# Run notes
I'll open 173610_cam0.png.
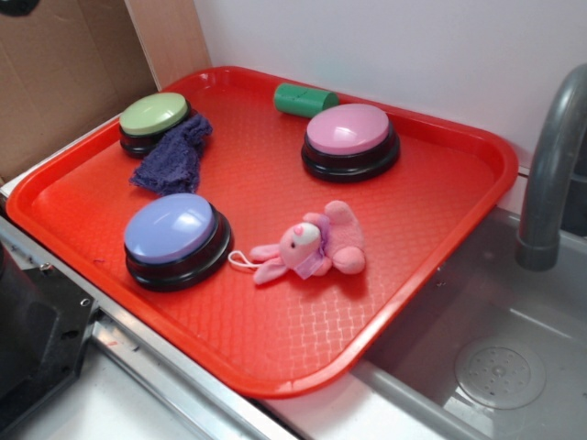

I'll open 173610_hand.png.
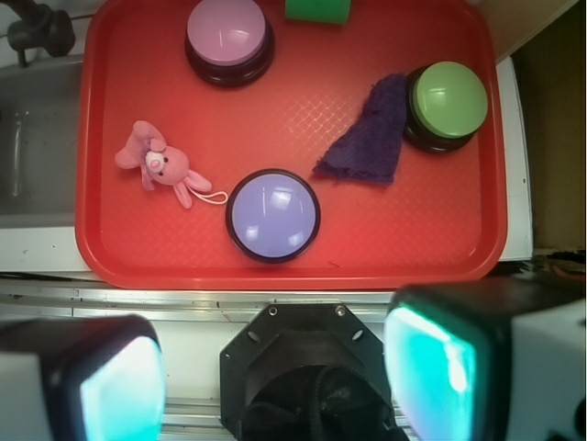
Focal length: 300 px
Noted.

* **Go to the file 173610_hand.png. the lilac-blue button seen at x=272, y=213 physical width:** 8.0 centimetres
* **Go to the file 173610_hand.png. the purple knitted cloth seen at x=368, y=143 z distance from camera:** 27.4 centimetres
